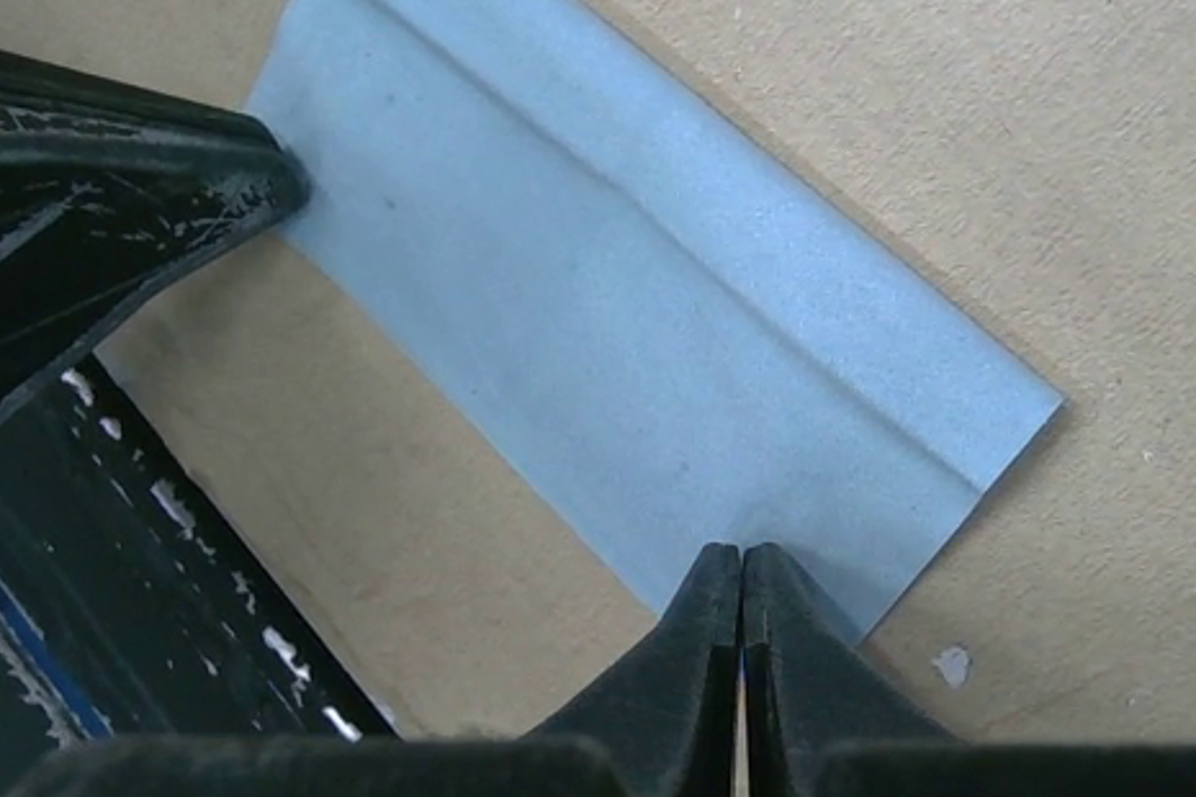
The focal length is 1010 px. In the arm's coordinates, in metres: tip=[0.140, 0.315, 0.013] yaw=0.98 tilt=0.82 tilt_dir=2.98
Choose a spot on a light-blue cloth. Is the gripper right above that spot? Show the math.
Light-blue cloth: pixel (695, 356)
Going straight down, the gripper lands at: (755, 557)
Error right in the image ≈ -0.008 m
Error up in the image ≈ 0.030 m
Image right, in the arm's axes = (cos(yaw), sin(yaw)) = (cos(0.98), sin(0.98)) = (0.557, 0.830)
Image up, in the arm's axes = (-sin(yaw), cos(yaw)) = (-0.830, 0.557)
Move = error right · image right + error up · image up = -0.008 · (0.557, 0.830) + 0.030 · (-0.830, 0.557) = (-0.029, 0.010) m
Target = tip + move = (0.140, 0.315) + (-0.029, 0.010) = (0.111, 0.325) m
Length of the move = √((-0.029)² + 0.010²) = 0.031 m
Lined up (within 0.02 m)? 0.031 ≥ 0.02, so no
